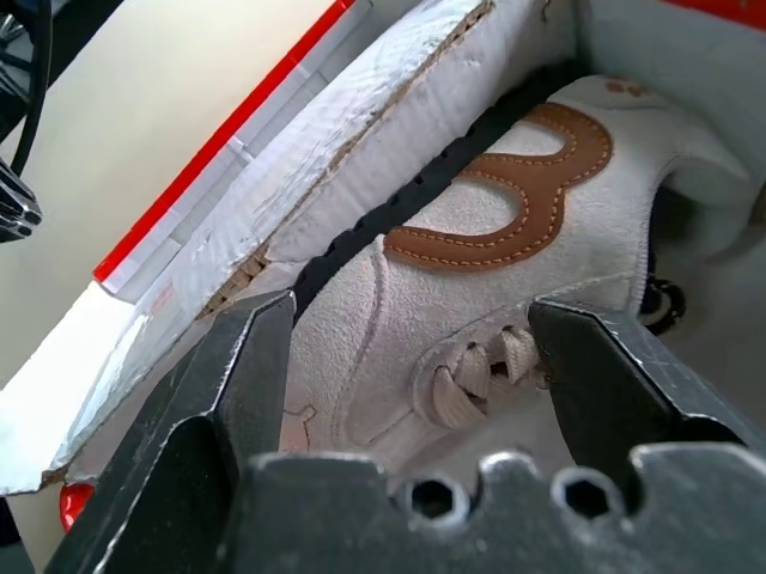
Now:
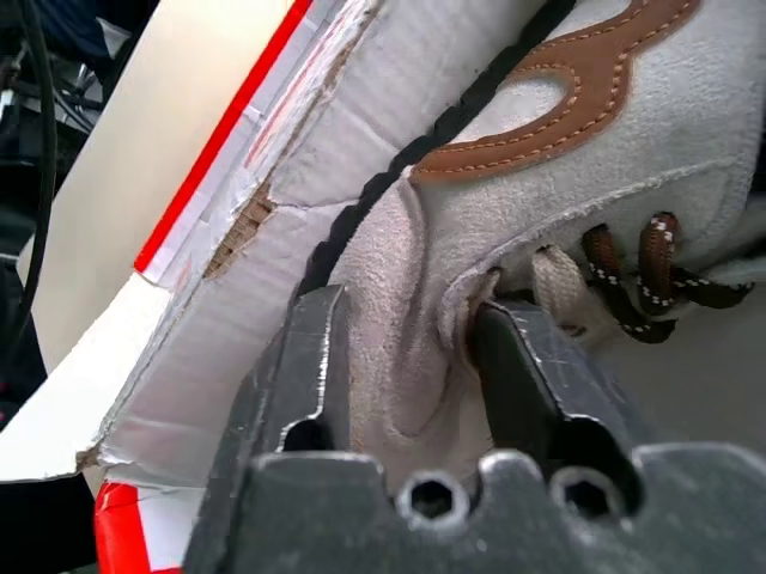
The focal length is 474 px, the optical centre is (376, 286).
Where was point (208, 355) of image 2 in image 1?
hidden
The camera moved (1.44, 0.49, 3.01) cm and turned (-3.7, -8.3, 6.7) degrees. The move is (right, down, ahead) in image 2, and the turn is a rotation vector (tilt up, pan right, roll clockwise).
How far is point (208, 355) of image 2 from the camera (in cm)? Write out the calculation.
In image 1: hidden, so can't triangulate
Estimated depth ≈ 10.7 cm
